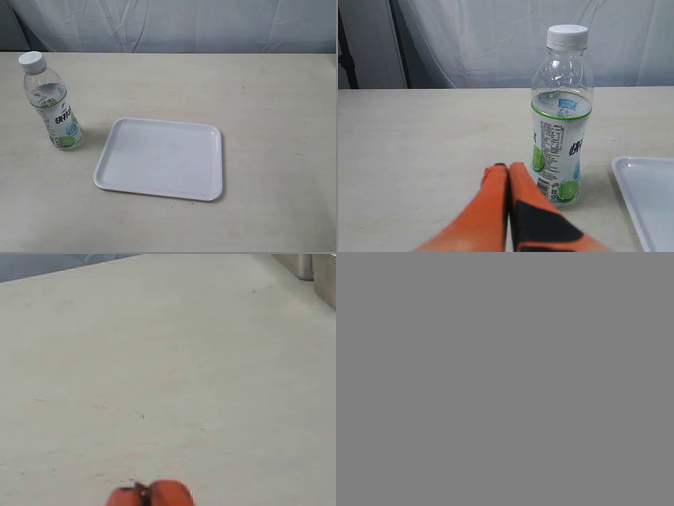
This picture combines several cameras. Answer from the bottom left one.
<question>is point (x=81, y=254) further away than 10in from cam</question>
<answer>Yes.</answer>
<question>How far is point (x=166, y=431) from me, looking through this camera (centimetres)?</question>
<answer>Maybe 39.1cm.</answer>
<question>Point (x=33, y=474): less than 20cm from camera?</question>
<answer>No.</answer>
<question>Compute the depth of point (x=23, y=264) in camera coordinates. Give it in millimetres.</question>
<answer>It's about 674mm away.</answer>
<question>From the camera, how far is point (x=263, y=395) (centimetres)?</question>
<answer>Somewhere near 41.2cm.</answer>
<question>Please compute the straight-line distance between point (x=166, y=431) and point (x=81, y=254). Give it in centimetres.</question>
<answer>About 36.1cm apart.</answer>
